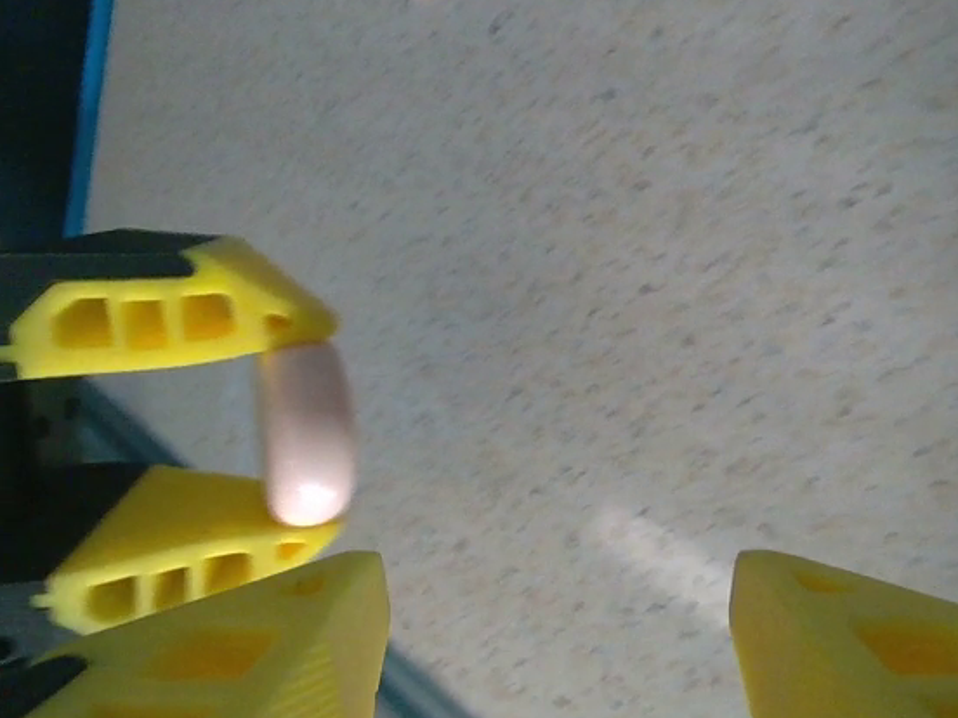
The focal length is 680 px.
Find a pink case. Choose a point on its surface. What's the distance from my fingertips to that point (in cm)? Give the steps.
Where the fingertips would meet: pixel (557, 583), depth ≈ 9.3 cm
Pink case: pixel (306, 429), depth ≈ 15.2 cm
Ahead = object depth - fingertip depth = 15.2 - 9.3 = 5.9 cm
Right of the fingertips ≈ -5.5 cm
Down from the fingertips ≈ -1.3 cm
Distance = sqrt(ahead^2 + right^2 + down^2) = sqrt(5.9^2 + (-5.5)^2 + (-1.3)^2) = 8.2 cm
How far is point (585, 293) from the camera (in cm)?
25.5
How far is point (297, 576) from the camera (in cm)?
8.1
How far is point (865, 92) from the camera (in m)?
0.20
